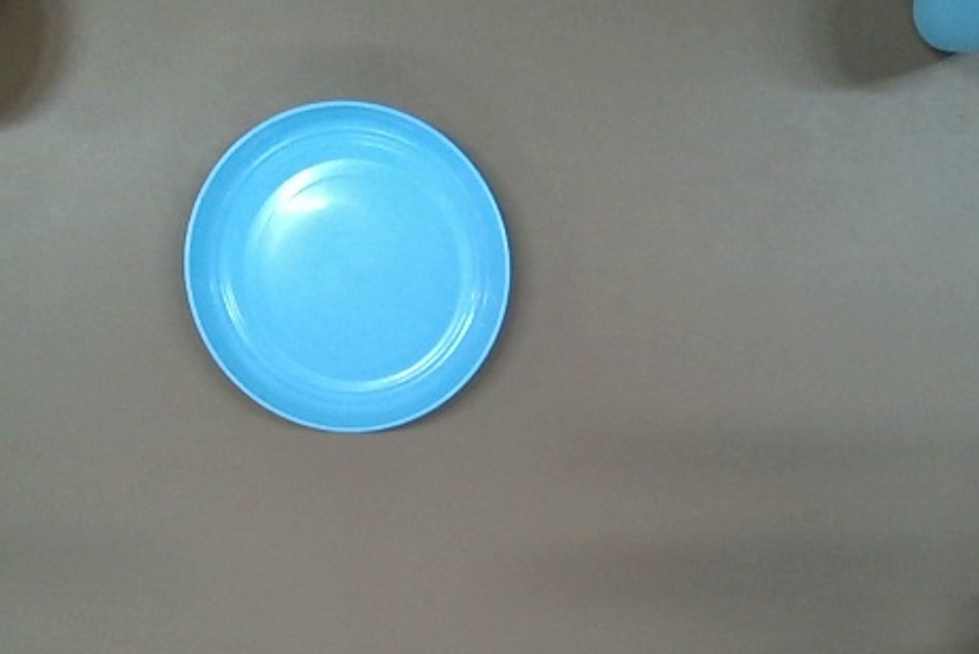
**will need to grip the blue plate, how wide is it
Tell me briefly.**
The width of the blue plate is 20.0 centimeters.

